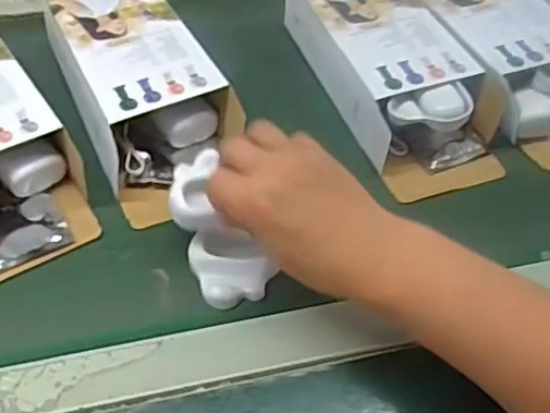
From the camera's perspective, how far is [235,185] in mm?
388

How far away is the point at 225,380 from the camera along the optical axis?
0.395m

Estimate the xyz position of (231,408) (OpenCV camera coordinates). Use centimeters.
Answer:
(-2.5, 11.8, 38.4)

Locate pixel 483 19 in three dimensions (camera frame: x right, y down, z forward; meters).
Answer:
(0.170, -0.153, 0.544)

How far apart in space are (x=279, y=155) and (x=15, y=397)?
0.689 feet

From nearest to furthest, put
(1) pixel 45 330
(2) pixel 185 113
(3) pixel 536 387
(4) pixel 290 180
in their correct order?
1. (3) pixel 536 387
2. (4) pixel 290 180
3. (1) pixel 45 330
4. (2) pixel 185 113

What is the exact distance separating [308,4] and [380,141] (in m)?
0.153

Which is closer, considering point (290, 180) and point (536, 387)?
point (536, 387)

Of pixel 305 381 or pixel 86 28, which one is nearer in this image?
pixel 305 381

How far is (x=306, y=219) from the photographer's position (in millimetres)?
369

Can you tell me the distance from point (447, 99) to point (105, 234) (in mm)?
271

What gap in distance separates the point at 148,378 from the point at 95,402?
0.033 meters

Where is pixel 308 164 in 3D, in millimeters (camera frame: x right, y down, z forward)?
(20, -25, 385)

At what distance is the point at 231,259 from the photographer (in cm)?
44.5

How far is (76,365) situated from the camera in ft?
1.321

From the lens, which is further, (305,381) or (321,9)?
(321,9)

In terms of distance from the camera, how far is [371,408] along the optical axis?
38.2 centimetres

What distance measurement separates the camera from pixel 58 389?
0.391m

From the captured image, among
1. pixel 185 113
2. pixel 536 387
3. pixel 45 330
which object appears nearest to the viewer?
pixel 536 387

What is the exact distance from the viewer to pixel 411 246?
34.7 cm

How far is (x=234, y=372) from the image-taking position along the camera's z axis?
401 mm

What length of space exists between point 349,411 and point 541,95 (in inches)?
11.57

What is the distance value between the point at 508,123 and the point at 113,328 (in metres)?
0.324
